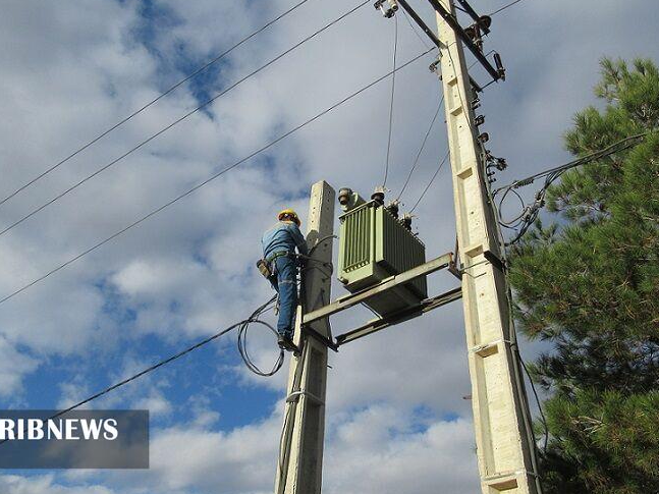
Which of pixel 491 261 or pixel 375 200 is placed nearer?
pixel 491 261

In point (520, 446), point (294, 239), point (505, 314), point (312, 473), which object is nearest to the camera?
point (520, 446)

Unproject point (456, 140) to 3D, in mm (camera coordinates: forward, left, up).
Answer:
(6162, -1293, 1084)

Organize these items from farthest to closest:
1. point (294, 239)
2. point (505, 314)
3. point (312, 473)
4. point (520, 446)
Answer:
point (294, 239) → point (312, 473) → point (505, 314) → point (520, 446)

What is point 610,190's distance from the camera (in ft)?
23.4

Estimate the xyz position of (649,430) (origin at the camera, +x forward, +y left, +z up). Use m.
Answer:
(4.68, -2.46, -1.41)

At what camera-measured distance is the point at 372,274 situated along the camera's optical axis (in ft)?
19.3

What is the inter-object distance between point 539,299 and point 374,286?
1664 mm

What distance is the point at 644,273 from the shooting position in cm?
527

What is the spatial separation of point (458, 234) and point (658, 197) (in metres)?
1.76

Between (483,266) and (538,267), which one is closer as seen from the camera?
(483,266)

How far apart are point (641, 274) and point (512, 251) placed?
194 cm

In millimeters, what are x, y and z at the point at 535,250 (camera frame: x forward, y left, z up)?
(6970, -2362, -35)

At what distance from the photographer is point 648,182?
17.4 feet

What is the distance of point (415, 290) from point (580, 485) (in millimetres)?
2241

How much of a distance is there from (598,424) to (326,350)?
8.97ft

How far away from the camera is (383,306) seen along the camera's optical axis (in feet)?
20.1

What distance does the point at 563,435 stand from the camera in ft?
18.0

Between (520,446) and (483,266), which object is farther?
(483,266)

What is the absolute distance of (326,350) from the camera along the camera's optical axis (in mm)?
6574

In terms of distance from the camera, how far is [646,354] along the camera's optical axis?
5983 mm

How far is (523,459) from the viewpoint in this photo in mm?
4013

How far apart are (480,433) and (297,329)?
2.59 m
